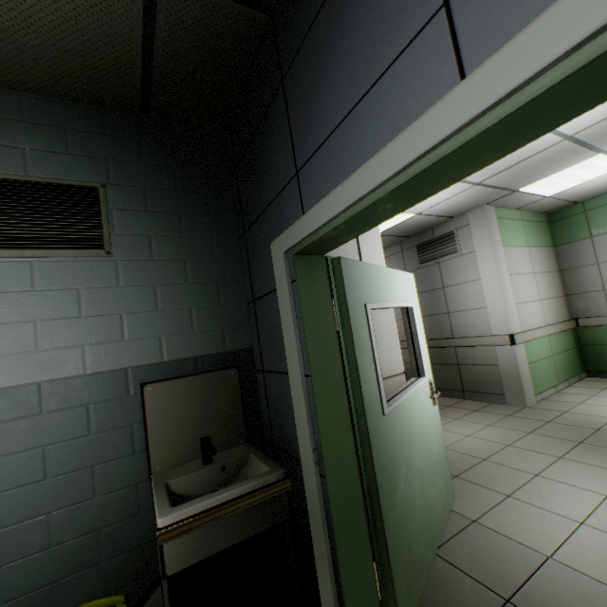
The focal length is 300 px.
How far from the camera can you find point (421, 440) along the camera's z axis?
2260 millimetres

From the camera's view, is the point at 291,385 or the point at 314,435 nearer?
the point at 314,435

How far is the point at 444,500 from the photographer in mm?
2441

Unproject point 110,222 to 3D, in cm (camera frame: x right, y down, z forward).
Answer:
(-121, -51, 190)

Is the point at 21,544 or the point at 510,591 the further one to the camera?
the point at 510,591

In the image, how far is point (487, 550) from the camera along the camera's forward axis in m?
2.08

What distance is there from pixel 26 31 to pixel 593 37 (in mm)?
2241

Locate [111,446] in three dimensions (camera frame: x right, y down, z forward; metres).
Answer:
(-1.09, 0.81, 1.72)

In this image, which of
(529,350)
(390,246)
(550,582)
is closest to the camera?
(550,582)

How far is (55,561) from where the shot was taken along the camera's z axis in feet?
5.06

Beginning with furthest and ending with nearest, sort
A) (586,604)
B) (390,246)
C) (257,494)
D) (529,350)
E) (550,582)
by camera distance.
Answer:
(390,246)
(529,350)
(550,582)
(586,604)
(257,494)

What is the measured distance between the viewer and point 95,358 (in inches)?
69.0

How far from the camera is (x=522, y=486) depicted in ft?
9.00

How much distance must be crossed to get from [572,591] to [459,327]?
4259 millimetres

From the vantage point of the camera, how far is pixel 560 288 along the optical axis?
19.4 feet

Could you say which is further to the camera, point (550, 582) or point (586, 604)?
point (550, 582)

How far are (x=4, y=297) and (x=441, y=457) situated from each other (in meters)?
3.22

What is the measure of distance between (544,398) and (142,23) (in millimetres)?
6592

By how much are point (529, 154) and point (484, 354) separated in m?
3.16

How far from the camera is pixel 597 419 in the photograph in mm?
3891

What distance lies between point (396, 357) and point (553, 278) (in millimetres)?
5019

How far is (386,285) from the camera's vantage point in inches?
88.0

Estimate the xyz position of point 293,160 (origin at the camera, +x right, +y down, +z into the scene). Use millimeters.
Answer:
(-49, -697, 1482)
